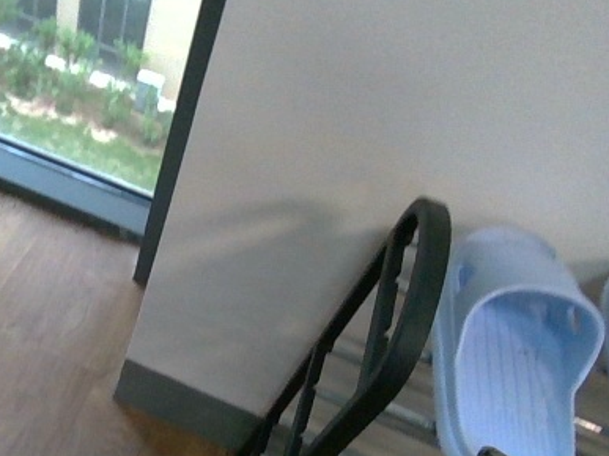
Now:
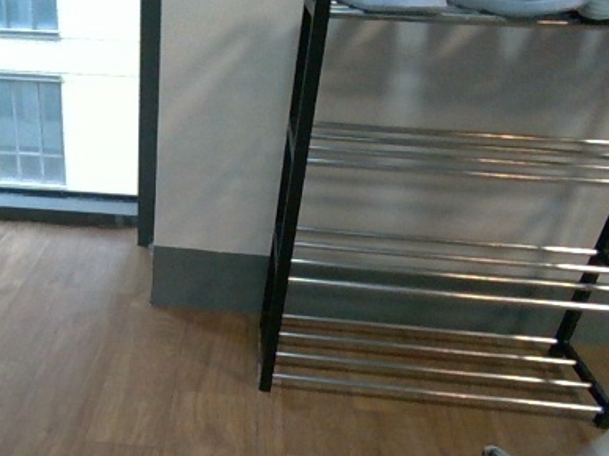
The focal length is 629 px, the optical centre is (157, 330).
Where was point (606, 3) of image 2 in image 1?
out of view
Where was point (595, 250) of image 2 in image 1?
out of view
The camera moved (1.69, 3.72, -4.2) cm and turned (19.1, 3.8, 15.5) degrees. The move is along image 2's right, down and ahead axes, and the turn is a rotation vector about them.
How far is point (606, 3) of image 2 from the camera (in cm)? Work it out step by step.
In image 1: out of view, so can't triangulate
Depth by eye ≈ 66.1 cm
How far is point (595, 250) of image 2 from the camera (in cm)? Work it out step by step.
In image 1: out of view, so can't triangulate
Depth by eye ≈ 95.9 cm
